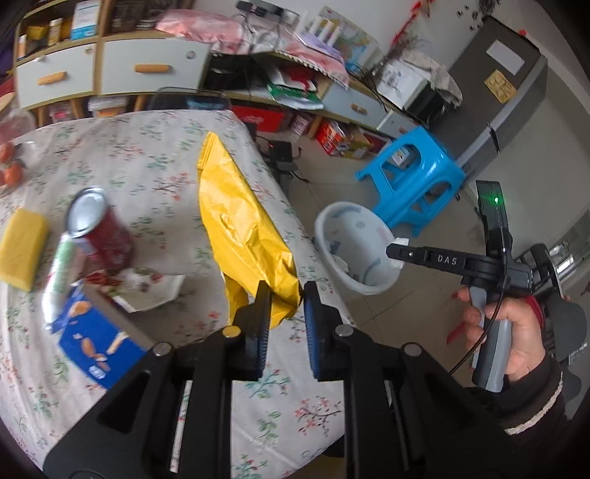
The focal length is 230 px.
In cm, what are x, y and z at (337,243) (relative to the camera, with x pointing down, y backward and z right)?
(2.8, -53.4, 12.1)

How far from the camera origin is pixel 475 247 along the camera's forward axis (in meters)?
1.652

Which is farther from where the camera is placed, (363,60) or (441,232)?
(441,232)

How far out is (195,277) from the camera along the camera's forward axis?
226 mm

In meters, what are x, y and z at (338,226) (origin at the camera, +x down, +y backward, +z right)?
(-0.012, -0.485, 0.113)

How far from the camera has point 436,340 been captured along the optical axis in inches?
30.29

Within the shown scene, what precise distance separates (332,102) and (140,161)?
3.086ft

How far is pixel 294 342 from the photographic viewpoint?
0.228 meters

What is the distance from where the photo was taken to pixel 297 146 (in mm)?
1072

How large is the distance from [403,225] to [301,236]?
0.985 meters

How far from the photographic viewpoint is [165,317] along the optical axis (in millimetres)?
187

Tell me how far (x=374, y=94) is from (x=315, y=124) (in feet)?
1.220

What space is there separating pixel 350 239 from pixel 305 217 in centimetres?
33.0

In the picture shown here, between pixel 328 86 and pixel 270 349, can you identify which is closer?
pixel 270 349

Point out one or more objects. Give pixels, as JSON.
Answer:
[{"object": "blue box", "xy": [97, 341]}]

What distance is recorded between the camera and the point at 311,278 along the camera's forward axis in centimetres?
28.4

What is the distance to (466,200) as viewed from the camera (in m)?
2.412

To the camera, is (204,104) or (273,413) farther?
(204,104)
